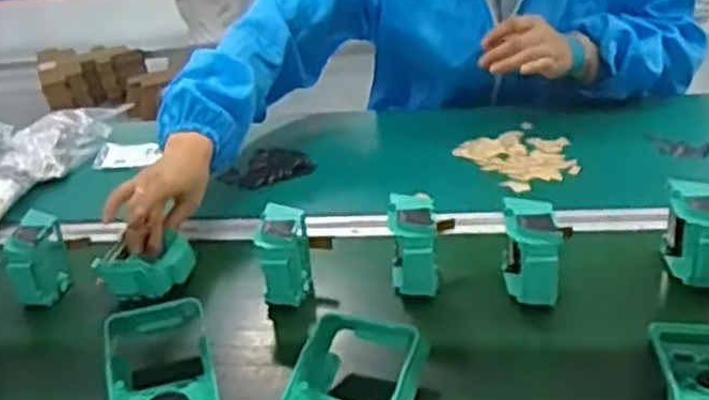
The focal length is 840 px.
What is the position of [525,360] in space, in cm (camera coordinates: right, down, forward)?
(13.3, 12.6, 68.1)

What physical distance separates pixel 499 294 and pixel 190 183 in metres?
0.31

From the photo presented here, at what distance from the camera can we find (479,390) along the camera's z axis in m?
0.65

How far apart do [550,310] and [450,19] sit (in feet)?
1.56

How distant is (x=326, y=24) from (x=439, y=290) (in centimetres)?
43.0

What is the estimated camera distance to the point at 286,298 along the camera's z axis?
736mm

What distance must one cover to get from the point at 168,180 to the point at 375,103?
0.53 m

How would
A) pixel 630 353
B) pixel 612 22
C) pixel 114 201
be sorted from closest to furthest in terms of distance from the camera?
pixel 630 353
pixel 114 201
pixel 612 22

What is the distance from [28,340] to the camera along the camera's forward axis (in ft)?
2.52

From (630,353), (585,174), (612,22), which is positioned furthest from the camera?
(612,22)

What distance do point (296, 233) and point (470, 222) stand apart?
0.17 meters

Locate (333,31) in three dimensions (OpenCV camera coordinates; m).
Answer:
(-0.027, -0.216, 1.072)

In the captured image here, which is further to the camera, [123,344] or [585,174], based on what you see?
[585,174]

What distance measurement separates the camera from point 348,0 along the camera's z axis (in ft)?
3.51

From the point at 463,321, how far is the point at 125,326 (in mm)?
284

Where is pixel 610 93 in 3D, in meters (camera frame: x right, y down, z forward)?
(0.318, -0.134, 1.086)

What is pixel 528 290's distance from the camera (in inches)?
28.43

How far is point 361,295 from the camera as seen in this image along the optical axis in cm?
80.0

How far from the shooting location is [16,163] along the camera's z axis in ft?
3.34

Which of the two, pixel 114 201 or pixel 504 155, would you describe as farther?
pixel 504 155

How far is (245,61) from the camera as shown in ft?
3.25

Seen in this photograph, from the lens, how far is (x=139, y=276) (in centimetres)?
78.0
